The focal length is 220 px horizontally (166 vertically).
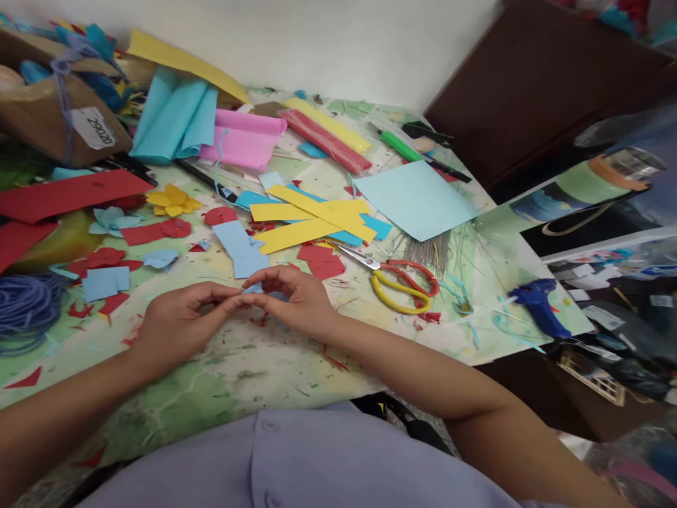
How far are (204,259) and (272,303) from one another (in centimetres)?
14.4

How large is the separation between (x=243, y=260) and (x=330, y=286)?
5.26 inches

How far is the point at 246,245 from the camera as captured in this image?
0.997 ft

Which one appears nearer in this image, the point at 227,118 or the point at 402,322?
the point at 402,322

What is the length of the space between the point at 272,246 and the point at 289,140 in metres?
0.34

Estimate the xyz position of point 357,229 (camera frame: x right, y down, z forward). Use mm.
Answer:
(30, -55, 382)

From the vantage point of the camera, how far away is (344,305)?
0.31 metres

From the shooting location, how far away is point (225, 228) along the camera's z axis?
0.975 ft

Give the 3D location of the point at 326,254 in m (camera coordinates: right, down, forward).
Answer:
(-0.020, 0.002, 0.346)

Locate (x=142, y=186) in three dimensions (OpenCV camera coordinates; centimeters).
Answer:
(-27.8, -12.7, 28.5)

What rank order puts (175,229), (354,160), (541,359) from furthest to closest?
(541,359) > (354,160) > (175,229)

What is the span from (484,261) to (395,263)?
20.0 centimetres

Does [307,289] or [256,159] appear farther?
[256,159]

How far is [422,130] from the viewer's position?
62.4cm

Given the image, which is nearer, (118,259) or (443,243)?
(118,259)

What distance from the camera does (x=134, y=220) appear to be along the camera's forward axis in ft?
0.91

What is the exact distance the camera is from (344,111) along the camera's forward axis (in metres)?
0.60

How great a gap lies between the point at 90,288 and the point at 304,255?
26.2cm

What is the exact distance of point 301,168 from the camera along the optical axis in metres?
0.44

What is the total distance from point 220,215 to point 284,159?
23.4 centimetres

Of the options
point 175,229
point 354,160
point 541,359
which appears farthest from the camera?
point 541,359

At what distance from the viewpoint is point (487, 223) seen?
1.586 feet

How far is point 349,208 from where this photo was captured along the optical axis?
400mm
